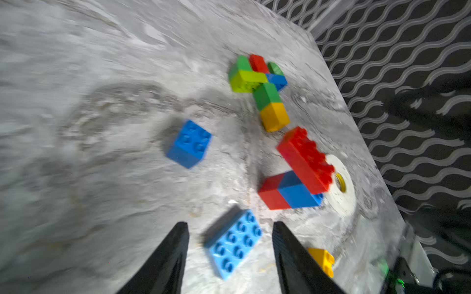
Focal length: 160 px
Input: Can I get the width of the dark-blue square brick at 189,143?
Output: ~3.1 cm
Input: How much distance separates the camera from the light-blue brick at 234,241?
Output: ~17.0 cm
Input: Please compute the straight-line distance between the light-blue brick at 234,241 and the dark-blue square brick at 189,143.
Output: ~10.6 cm
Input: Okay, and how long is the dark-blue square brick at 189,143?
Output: ~4.5 cm
